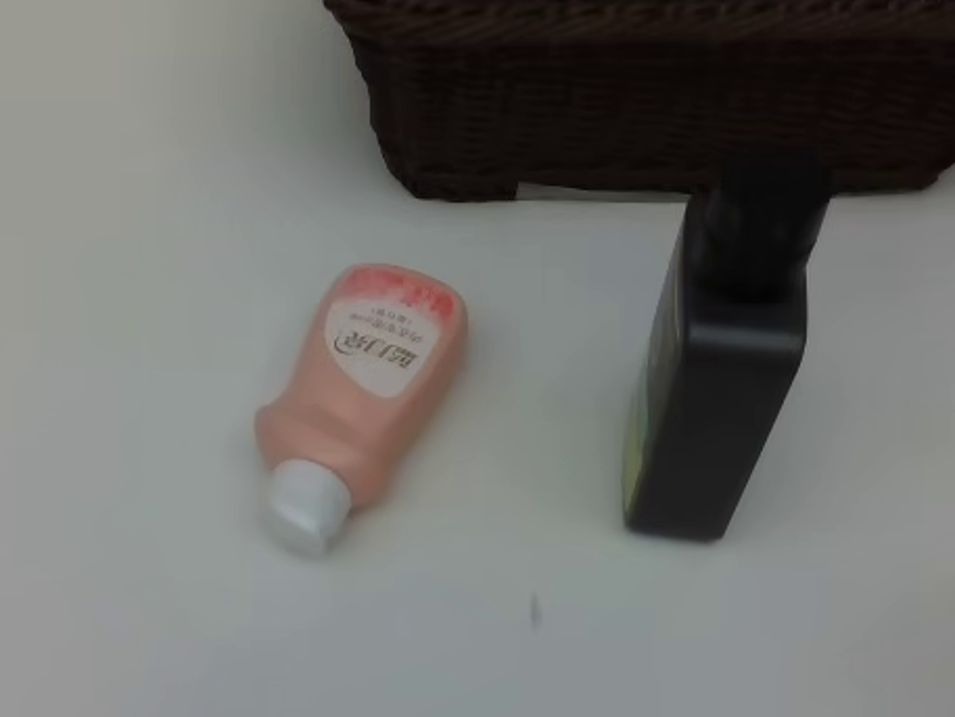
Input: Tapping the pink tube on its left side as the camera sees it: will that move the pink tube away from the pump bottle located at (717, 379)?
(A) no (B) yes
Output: A
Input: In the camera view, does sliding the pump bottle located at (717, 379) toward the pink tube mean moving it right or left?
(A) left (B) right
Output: A
